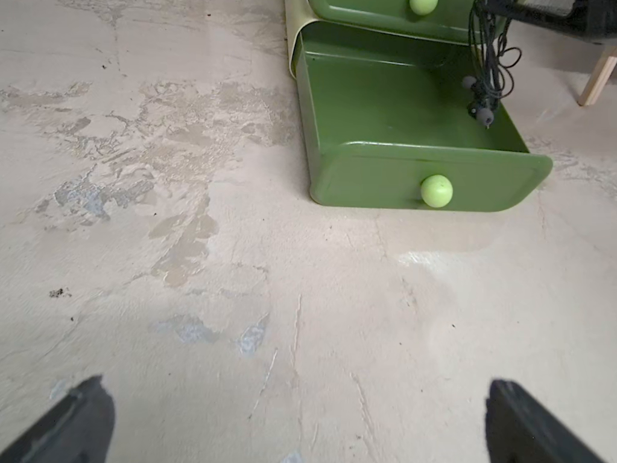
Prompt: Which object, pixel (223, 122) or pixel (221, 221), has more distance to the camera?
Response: pixel (223, 122)

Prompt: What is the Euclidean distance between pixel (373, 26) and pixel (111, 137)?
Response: 24.1 centimeters

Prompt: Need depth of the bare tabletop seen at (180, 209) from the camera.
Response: 30.1 centimeters

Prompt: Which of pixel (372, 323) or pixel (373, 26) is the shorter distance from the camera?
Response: pixel (372, 323)

